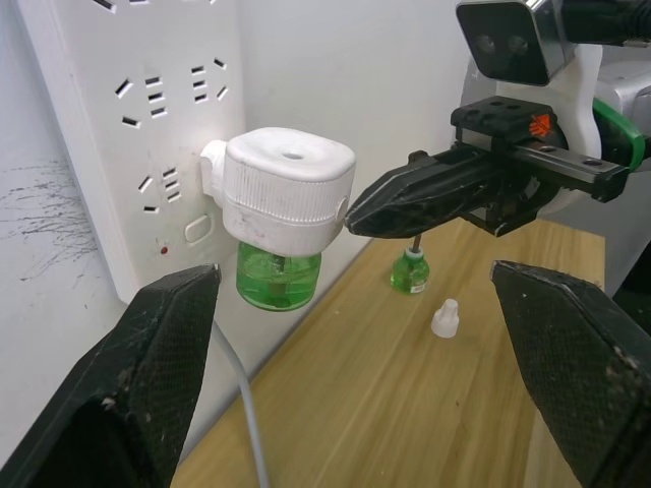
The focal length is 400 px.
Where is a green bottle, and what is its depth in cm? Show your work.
Position in the image: (277, 284)
Endpoints: (237, 274), (315, 285)
Apparent size = sqrt((315 - 237)^2 + (285 - 274)^2) = 79 px
True size: about 4.0 cm
Distance from the camera = focal length * true size / apparent size = 400 * 4.0 / 79 = 20.3 cm
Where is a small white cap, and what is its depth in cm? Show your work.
Position in the image: (446, 317)
Endpoints: (442, 337), (450, 299)
Apparent size = sqrt((450 - 442)^2 + (337 - 299)^2) = 39 px
True size: about 4.4 cm
Distance from the camera = focal length * true size / apparent size = 400 * 4.4 / 39 = 45.1 cm
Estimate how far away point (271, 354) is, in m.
0.406
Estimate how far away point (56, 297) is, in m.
0.187
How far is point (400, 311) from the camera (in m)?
0.463
